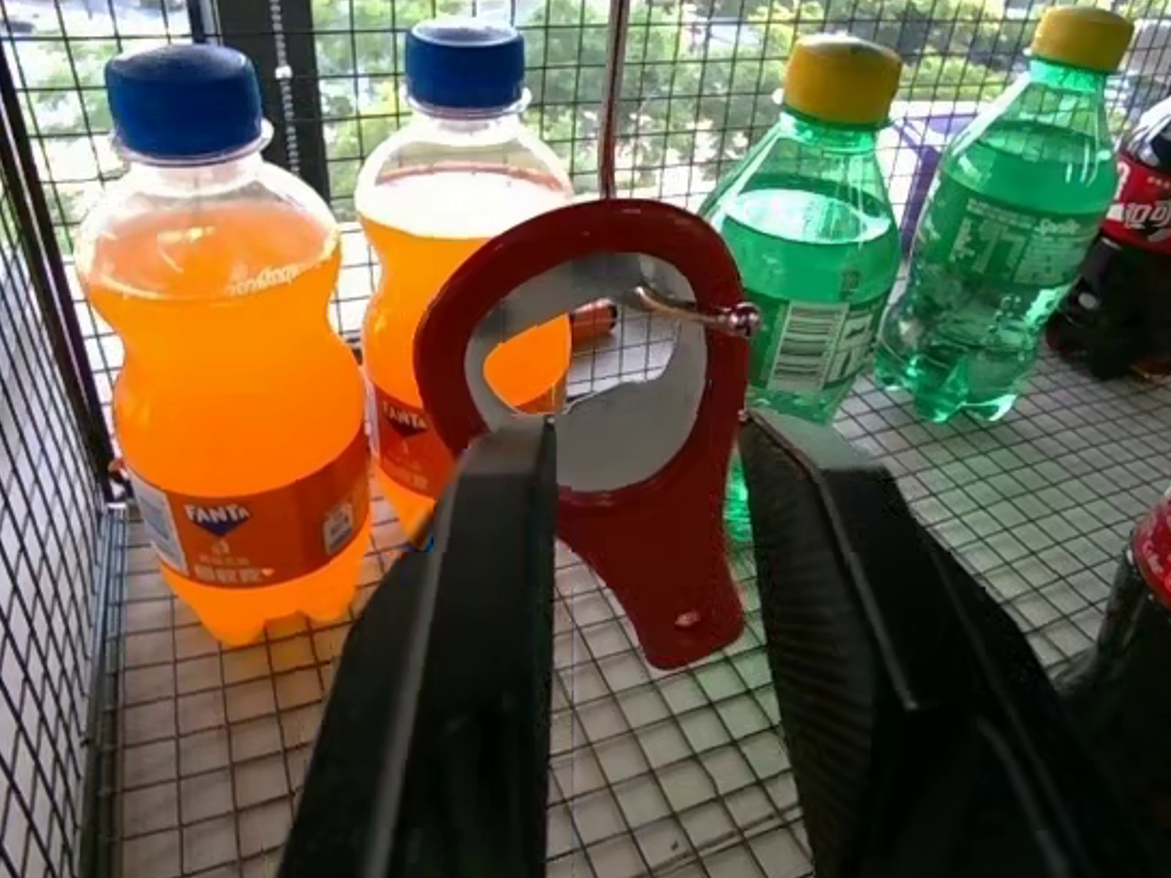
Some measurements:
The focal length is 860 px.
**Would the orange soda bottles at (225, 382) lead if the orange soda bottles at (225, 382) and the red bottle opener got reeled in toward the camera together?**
no

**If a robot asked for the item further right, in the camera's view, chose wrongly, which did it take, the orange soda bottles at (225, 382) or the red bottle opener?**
the orange soda bottles

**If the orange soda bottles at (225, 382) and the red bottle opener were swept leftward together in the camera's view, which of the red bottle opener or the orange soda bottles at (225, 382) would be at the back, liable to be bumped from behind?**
the red bottle opener

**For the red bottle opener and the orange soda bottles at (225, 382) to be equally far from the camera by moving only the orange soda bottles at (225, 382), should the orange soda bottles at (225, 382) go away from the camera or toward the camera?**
toward the camera

